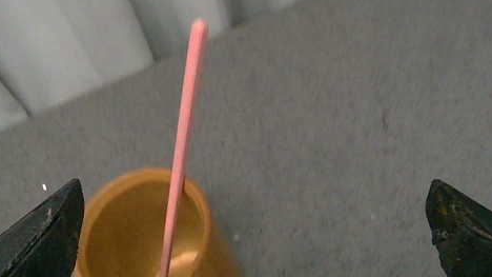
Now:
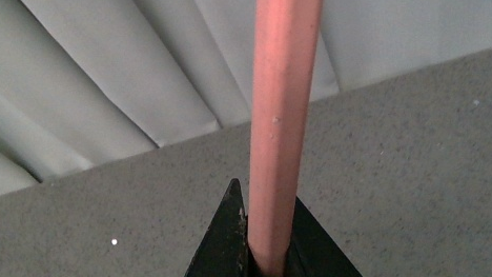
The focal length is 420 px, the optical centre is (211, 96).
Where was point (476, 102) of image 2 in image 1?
[119, 111]
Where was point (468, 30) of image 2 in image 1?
[112, 55]
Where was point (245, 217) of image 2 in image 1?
on the gripper
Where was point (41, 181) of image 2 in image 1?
out of view
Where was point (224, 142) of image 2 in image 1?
out of view
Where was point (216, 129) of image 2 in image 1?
out of view
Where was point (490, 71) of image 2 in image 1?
[133, 86]
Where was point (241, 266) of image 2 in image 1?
on the gripper
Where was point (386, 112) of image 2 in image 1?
[55, 128]
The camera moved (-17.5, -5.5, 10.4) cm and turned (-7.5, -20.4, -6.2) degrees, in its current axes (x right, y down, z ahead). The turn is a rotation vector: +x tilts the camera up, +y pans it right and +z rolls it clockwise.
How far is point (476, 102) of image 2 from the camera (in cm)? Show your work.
In image 1: (119, 111)
Lens distortion: small
Without the rotation = (119, 111) rotated by (7.5, 20.4, 6.2) degrees = (272, 54)
Shift in x = 272 - 476 = -204 px
Pixels from centre = 272 - 211 = 61 px
Depth = (focal length · move right - pixels from centre · move ahead) / shift = (420 · (-17.5) - 61 · 10.4) / (-204) = (-7350 - 634.4) / (-204) = -7984.4 / (-204) = 39.1 cm
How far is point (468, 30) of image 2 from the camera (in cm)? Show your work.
In image 1: (112, 55)
Lens distortion: small
Without the rotation = (112, 55) rotated by (7.5, 20.4, 6.2) degrees = (271, -3)
Shift in x = 271 - 468 = -197 px
Pixels from centre = 271 - 211 = 60 px
Depth = (focal length · move right - pixels from centre · move ahead) / shift = (420 · (-17.5) - 60 · 10.4) / (-197) = (-7350 - 624) / (-197) = -7974 / (-197) = 40.5 cm
